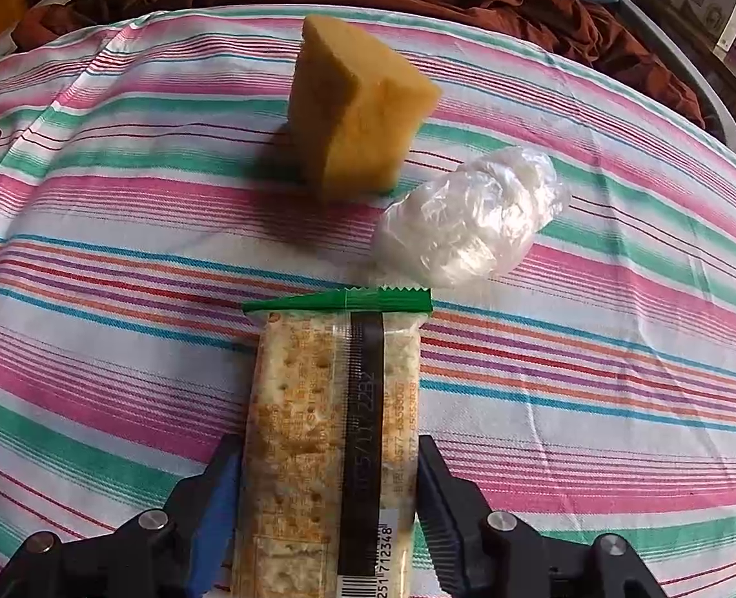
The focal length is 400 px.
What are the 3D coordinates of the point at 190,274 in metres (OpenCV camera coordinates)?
(-0.067, -0.010, 0.139)

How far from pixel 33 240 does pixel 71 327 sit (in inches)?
2.41

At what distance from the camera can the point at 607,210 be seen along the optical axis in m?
0.18

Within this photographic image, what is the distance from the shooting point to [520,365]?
0.451 ft

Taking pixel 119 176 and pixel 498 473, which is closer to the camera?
pixel 498 473

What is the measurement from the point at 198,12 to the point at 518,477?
375 millimetres

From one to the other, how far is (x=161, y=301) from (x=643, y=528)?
0.691ft

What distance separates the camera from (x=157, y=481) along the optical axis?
0.10 meters

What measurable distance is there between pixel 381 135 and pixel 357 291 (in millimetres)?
58

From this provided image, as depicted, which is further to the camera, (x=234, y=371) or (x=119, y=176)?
(x=119, y=176)

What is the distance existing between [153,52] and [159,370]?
24.2 cm

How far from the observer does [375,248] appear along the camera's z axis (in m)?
0.13

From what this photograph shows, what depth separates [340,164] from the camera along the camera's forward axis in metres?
0.14

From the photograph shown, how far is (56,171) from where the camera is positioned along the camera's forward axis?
0.532ft

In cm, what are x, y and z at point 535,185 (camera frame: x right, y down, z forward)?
(6.1, -4.2, 13.2)

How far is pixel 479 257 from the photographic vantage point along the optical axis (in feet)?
0.41

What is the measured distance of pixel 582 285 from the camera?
0.16 metres

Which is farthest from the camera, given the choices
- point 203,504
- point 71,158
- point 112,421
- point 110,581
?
point 71,158

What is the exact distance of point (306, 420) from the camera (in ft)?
0.34

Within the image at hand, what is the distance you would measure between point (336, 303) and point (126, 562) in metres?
0.09

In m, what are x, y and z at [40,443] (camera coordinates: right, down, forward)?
(-0.119, 0.050, 0.101)

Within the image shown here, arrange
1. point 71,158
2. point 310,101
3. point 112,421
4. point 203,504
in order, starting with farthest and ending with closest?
1. point 71,158
2. point 310,101
3. point 112,421
4. point 203,504

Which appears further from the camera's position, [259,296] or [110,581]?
[259,296]
